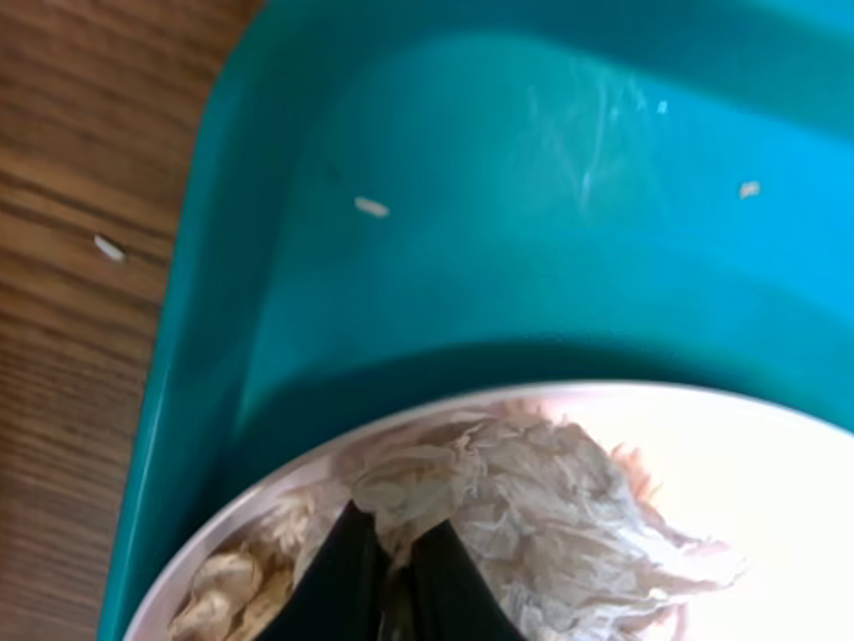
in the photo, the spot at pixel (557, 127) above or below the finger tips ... above
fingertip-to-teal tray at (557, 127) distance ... 7.4 cm
